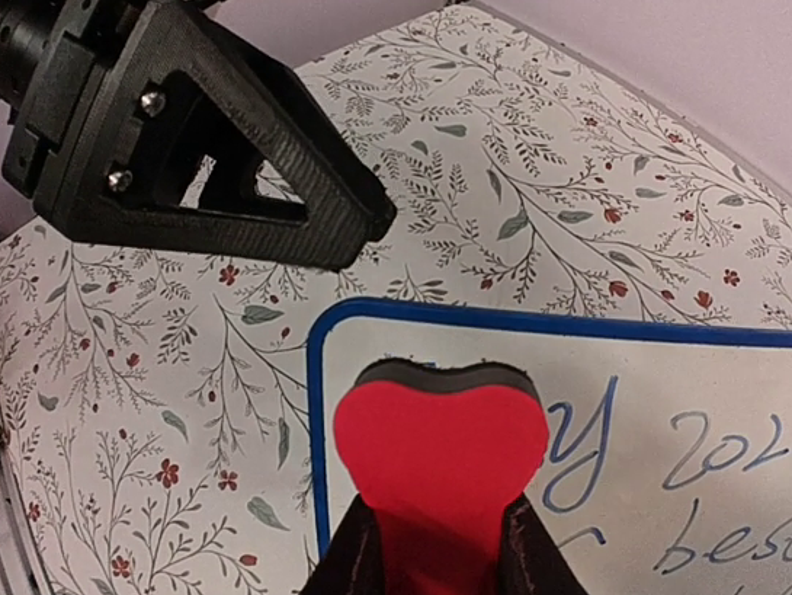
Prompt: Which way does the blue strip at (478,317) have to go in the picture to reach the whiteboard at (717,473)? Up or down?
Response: down

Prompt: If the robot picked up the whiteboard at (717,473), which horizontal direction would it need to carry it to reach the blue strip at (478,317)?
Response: left

